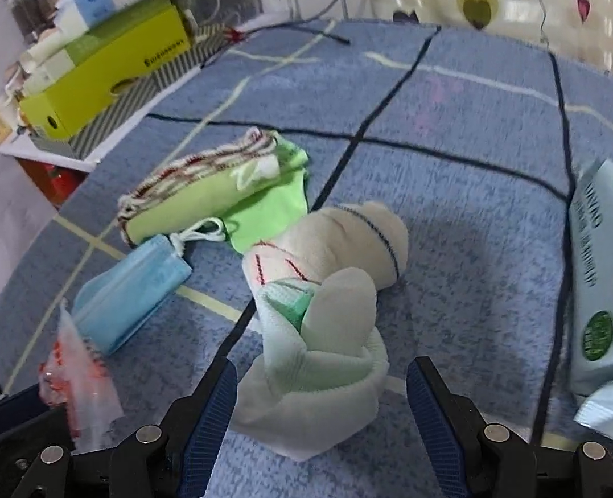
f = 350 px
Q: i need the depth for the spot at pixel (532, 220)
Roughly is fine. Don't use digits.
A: nineteen centimetres
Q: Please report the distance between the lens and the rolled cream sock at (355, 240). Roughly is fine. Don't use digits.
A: fifteen centimetres
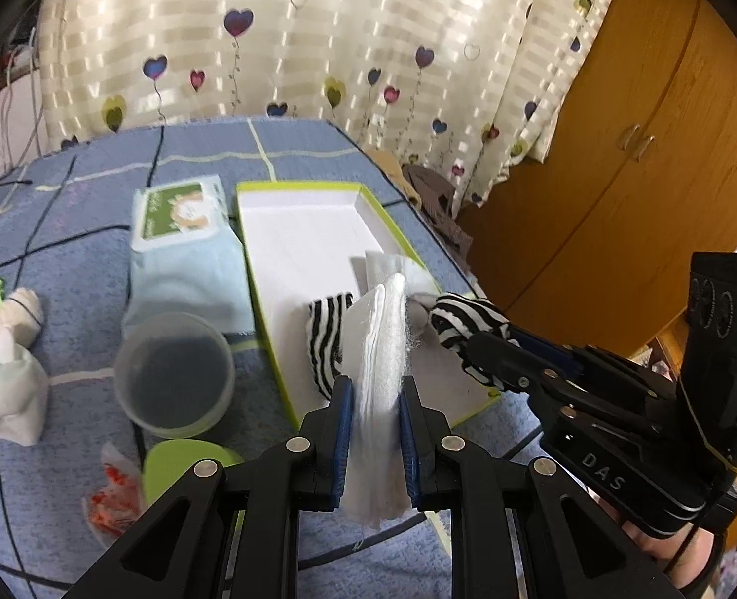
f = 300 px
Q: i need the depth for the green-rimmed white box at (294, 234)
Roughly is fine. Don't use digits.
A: thirty centimetres
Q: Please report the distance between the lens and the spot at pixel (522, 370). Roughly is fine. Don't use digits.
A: thirteen centimetres
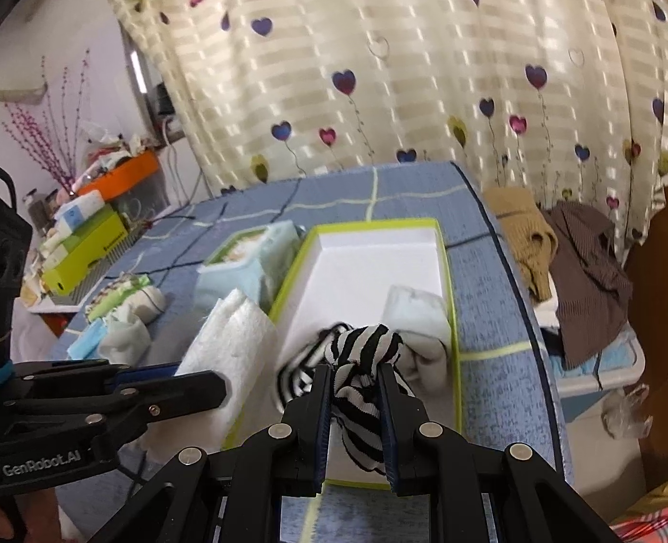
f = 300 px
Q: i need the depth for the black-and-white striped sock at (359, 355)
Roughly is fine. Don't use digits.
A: twelve centimetres
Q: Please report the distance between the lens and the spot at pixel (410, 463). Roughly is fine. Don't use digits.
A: six centimetres
